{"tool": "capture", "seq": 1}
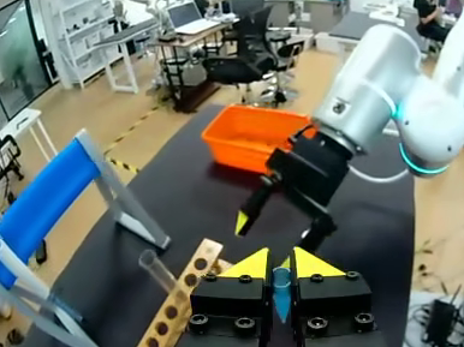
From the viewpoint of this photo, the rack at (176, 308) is 330 millimeters away.
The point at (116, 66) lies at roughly 4090 millimeters from the camera.
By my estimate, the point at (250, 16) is 1624 millimeters from the camera.
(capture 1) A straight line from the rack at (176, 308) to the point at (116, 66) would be 4801 millimeters long.
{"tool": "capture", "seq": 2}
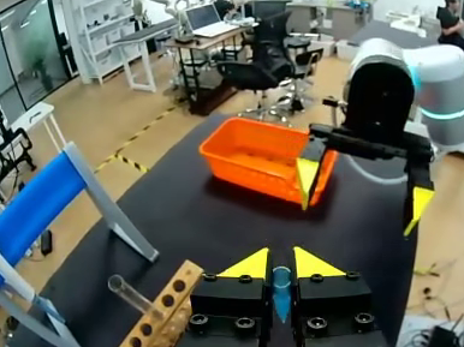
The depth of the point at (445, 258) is 984 millimeters.
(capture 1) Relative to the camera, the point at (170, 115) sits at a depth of 2431 millimeters.
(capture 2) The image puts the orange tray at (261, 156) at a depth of 666 millimeters.
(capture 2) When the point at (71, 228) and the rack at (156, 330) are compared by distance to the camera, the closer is the rack at (156, 330).
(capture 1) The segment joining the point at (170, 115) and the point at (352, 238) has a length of 2265 millimeters.
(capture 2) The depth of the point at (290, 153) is 618 millimeters.
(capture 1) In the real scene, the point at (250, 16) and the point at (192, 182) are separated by 1555 millimeters, point to point.
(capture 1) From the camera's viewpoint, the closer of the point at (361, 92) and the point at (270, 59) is the point at (361, 92).
